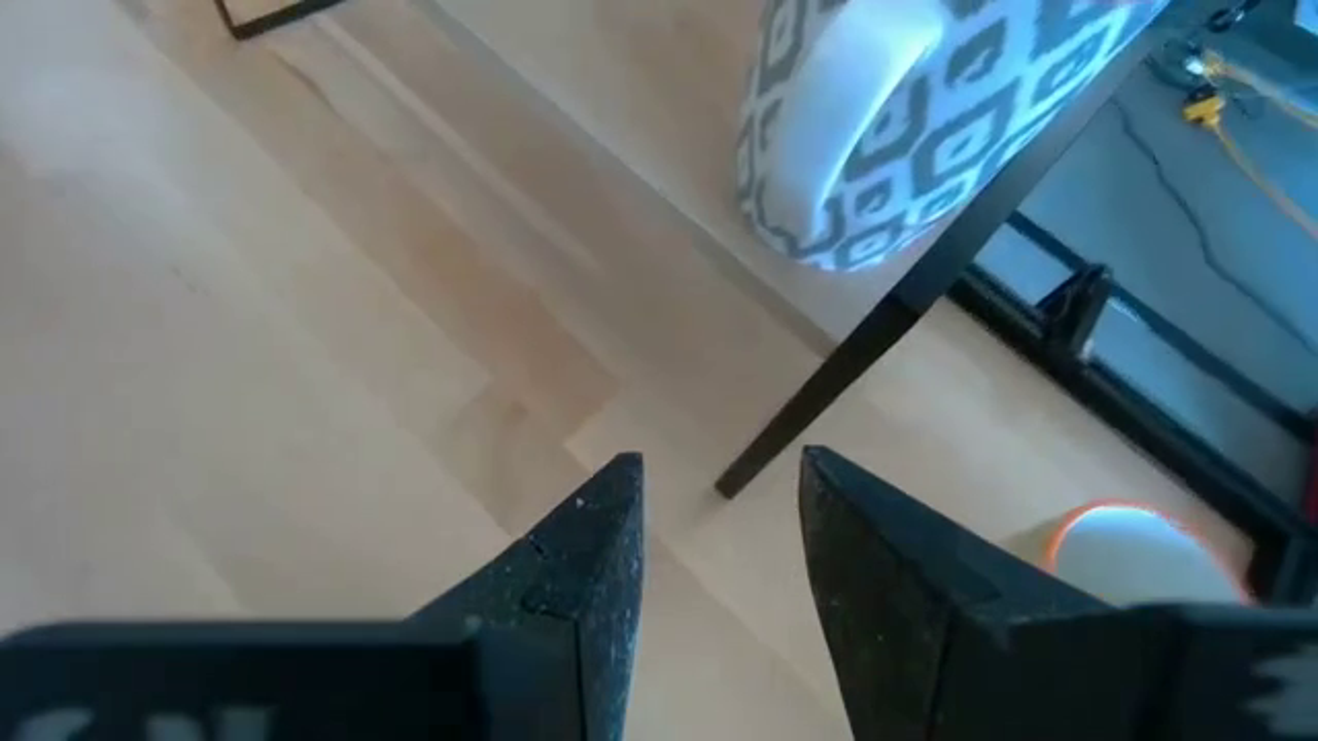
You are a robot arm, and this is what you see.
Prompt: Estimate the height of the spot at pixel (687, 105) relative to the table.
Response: 5.8 in

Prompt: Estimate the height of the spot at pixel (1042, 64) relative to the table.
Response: 9.3 in

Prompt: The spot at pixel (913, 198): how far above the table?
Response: 7.6 in

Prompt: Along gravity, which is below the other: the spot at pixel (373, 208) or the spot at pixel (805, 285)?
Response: the spot at pixel (373, 208)

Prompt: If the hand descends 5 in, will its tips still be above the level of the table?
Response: yes

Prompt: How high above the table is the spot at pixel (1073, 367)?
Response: 0.7 in

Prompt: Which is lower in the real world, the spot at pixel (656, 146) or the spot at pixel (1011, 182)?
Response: the spot at pixel (656, 146)

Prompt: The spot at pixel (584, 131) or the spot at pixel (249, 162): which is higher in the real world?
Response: the spot at pixel (584, 131)

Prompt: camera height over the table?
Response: 12.3 in

